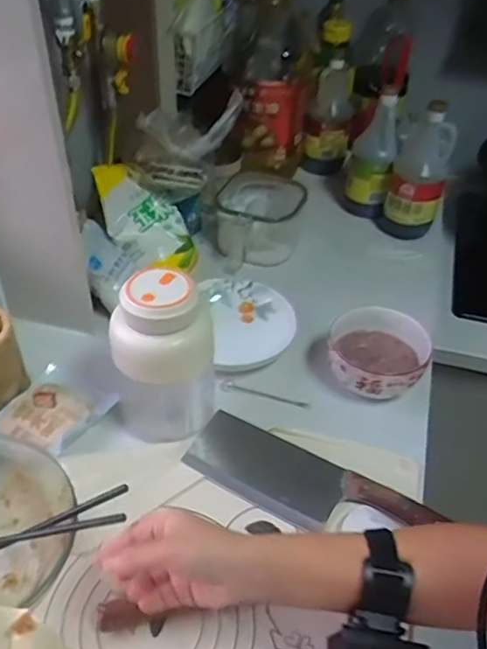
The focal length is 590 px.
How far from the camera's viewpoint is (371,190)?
1.09 metres

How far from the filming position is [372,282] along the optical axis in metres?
1.04

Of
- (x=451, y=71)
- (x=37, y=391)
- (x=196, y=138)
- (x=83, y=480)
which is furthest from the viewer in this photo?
(x=451, y=71)

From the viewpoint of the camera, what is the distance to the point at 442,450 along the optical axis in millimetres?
1028

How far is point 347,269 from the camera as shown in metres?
1.04

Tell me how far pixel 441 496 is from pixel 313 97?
2.493 ft

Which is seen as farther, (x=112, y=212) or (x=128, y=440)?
(x=112, y=212)

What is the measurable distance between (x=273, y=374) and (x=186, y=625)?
33.7 centimetres

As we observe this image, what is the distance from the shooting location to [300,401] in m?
0.75

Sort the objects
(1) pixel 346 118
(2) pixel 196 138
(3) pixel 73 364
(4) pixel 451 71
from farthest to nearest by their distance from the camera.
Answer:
(4) pixel 451 71
(1) pixel 346 118
(2) pixel 196 138
(3) pixel 73 364

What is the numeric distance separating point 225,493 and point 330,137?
0.82 meters

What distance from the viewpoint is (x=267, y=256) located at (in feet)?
3.30

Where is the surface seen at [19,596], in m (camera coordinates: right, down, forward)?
(-0.219, 0.265, 0.550)

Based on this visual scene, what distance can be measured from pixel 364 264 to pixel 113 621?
0.71 metres

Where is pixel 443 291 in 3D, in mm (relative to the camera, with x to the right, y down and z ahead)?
(342, -55, 1030)

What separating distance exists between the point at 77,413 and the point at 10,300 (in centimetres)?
23.1

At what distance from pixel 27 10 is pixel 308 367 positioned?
50.7cm

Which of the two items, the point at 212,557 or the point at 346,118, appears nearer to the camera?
the point at 212,557

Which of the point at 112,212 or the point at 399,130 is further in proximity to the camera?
the point at 399,130

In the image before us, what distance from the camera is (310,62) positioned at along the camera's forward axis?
117.5cm

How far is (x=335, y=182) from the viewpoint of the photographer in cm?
123.2

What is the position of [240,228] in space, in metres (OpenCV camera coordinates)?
(-0.005, -0.145, 0.915)

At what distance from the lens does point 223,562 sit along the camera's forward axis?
0.43 metres
